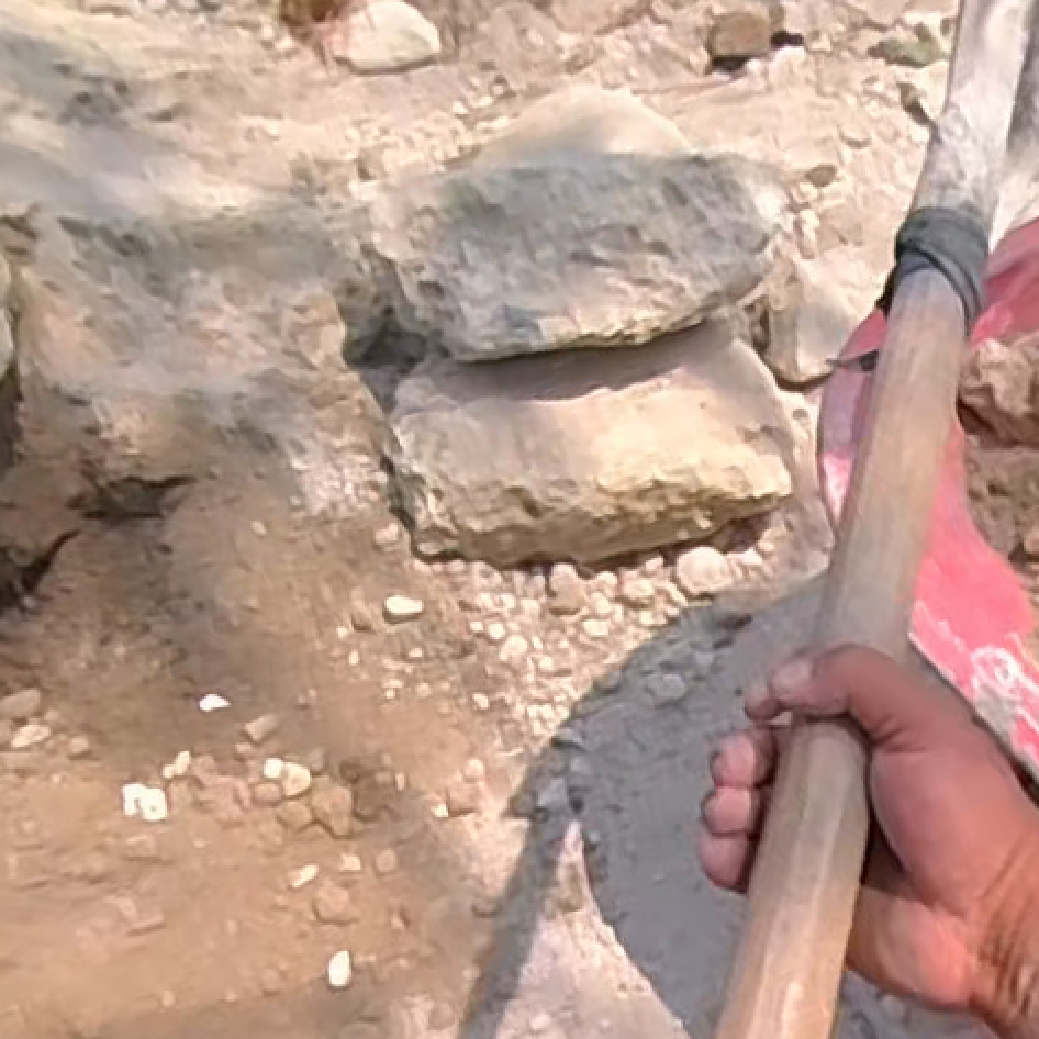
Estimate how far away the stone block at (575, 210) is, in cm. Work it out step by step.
Edges: (390, 306), (775, 176)
Real span ≈ 38.7 cm
Span in the image = sqrt((775 - 390)^2 + (306 - 176)^2) = 406 px
Focal length ≈ 1350 px
Distance = focal length * real span / span in the image = 1350 * 38.7 / 406 = 128.7 cm
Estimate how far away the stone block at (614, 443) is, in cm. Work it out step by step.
Edges: (393, 477), (789, 420)
Real span ≈ 40.9 cm
Span in the image = sqrt((789 - 393)^2 + (477 - 420)^2) = 400 px
Distance = focal length * real span / span in the image = 1350 * 40.9 / 400 = 138.0 cm
